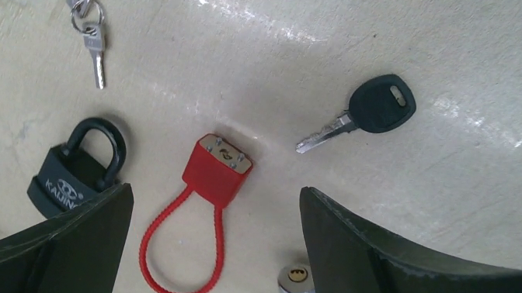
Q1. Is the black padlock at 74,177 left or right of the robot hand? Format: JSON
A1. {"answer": "left"}

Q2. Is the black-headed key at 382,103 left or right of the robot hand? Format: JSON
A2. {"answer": "right"}

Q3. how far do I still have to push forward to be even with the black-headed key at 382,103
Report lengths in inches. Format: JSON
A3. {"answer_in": 1.5}

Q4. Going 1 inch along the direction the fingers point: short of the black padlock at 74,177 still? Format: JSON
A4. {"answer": true}

